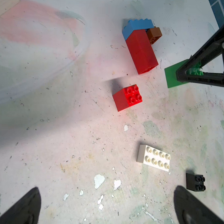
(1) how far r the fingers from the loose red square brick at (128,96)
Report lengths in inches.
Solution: Estimated at 6 inches.
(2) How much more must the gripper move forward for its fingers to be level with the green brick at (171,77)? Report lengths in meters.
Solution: Around 0.16 meters forward.
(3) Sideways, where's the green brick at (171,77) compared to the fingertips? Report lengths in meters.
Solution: Close to 0.11 meters to the right.
